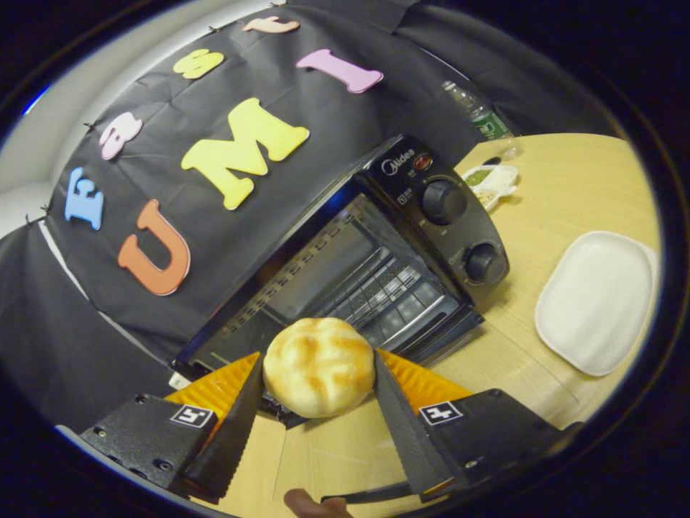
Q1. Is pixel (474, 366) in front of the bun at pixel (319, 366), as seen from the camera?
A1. no

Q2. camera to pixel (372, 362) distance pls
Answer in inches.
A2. 5 in

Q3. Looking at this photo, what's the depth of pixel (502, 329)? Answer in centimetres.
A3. 18 cm

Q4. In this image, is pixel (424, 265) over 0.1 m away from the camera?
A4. yes

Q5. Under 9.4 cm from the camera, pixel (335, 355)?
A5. no

